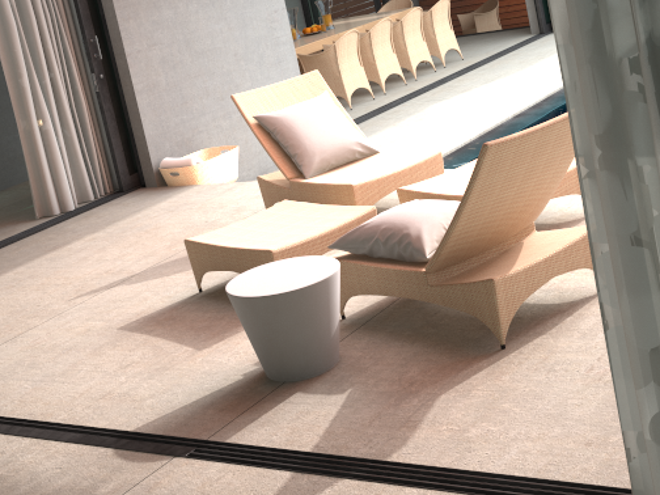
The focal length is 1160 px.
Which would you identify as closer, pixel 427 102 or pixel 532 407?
pixel 532 407

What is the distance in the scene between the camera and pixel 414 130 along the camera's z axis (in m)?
11.0

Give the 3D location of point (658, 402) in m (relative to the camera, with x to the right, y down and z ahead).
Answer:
(0.74, 0.35, 2.69)

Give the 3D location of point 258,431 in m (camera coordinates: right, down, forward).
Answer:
(-0.26, 0.66, 4.30)

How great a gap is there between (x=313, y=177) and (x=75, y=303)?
5.26 ft

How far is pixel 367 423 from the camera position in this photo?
4.17m

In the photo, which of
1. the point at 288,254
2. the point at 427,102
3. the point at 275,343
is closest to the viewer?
the point at 275,343

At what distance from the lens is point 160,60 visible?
935cm

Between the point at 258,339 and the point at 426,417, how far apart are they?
84 centimetres

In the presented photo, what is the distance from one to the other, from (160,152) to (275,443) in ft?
18.1

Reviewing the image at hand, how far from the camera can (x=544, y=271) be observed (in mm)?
4645

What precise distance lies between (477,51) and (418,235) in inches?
432

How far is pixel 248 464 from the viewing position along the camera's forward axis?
4.03m

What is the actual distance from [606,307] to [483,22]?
675 inches

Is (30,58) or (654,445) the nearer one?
(654,445)

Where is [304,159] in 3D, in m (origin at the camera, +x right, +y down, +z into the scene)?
(-0.16, -0.54, 7.04)

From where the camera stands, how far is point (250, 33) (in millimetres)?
10281

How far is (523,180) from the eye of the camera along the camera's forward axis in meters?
4.59

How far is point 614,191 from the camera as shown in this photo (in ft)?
8.39

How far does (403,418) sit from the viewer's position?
163 inches

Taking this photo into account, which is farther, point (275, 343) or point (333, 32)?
point (333, 32)

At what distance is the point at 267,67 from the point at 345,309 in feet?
17.9

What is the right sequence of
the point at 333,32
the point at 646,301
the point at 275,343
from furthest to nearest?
1. the point at 333,32
2. the point at 275,343
3. the point at 646,301
